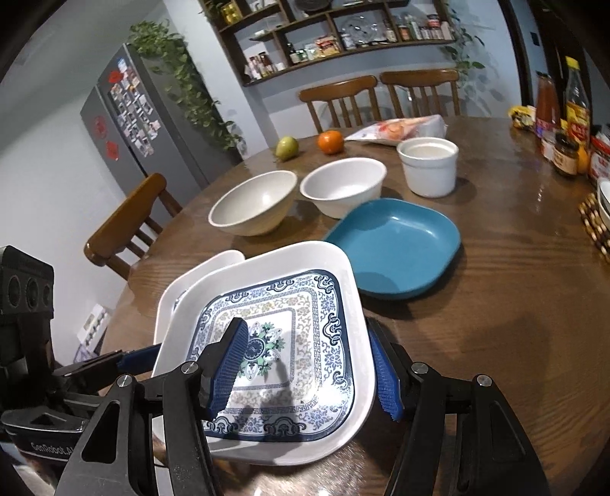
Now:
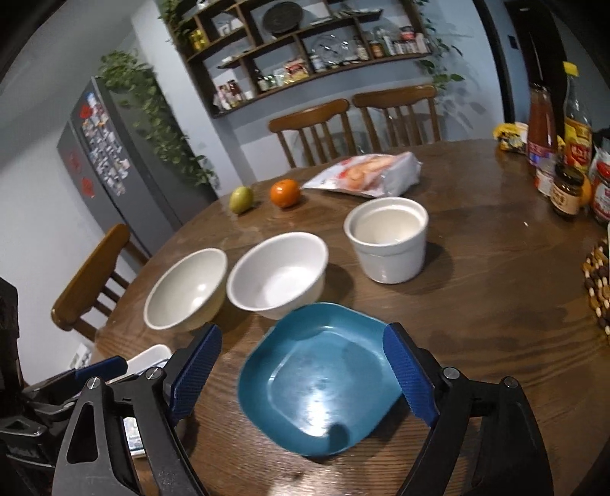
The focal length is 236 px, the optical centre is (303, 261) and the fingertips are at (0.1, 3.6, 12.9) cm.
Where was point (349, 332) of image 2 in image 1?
[408, 220]
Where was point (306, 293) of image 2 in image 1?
[371, 193]
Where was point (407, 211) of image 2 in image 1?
[441, 147]
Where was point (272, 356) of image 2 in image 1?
[341, 242]
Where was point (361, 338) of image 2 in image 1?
[419, 223]
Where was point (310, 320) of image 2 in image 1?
[375, 213]
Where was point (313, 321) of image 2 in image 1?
[378, 213]
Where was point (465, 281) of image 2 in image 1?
[487, 200]
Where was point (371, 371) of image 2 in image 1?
[426, 248]
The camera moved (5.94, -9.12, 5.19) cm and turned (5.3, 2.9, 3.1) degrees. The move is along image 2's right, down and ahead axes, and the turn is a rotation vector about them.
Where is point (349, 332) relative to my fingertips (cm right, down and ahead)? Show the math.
Same point in image 1: (408, 220)
Lens distortion: too large to triangulate
Estimated depth ≈ 20.5 cm
Right of the camera ≈ 4.2 cm
Down from the camera ≈ 6.5 cm
Offset = (right, down, depth) − fingertips = (4.2, 6.5, 20.5) − (0.1, 3.6, 12.9) = (4.1, 2.9, 7.6) cm
Would closing now pinch that exact spot? no
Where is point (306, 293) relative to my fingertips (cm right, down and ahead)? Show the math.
Same point in image 1: (371, 193)
Lens distortion: too large to triangulate
Estimated depth ≈ 21.3 cm
Right of the camera = (x − centre x) × depth / focal length = (306 − 303) × 21.3 / 236 = 0.3 cm
Down from the camera = (y − centre y) × depth / focal length = (293 − 261) × 21.3 / 236 = 2.9 cm
Offset = (right, down, depth) − fingertips = (0.3, 2.9, 21.3) − (0.1, 3.6, 12.9) = (0.2, -0.7, 8.4) cm
Would closing now pinch that exact spot? no
